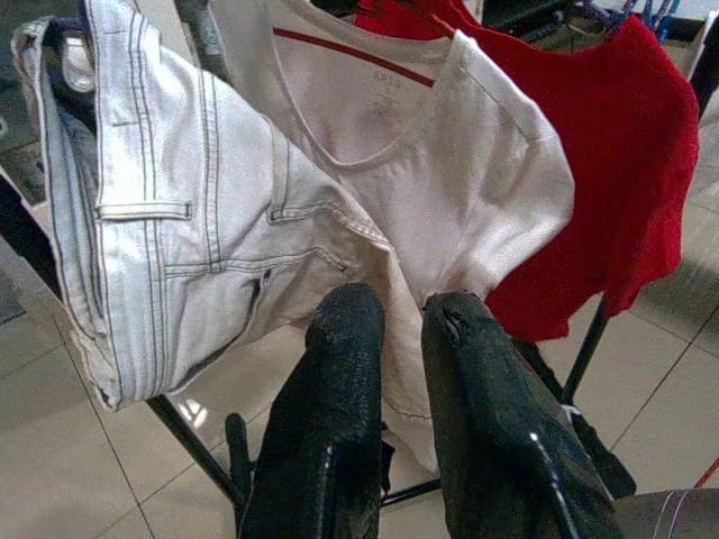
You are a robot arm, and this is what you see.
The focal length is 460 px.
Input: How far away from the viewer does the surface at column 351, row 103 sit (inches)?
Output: The camera is 16.2 inches from the surface at column 351, row 103.
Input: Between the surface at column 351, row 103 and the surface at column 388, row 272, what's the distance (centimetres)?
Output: Around 15.9 centimetres, point to point.
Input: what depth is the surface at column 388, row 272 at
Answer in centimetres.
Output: I'd estimate 37.6 centimetres.
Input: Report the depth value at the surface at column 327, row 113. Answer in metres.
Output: The depth is 0.431 metres.
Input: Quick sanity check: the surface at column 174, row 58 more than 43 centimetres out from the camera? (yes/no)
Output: no
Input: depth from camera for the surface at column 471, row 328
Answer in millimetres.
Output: I'd estimate 76 millimetres.
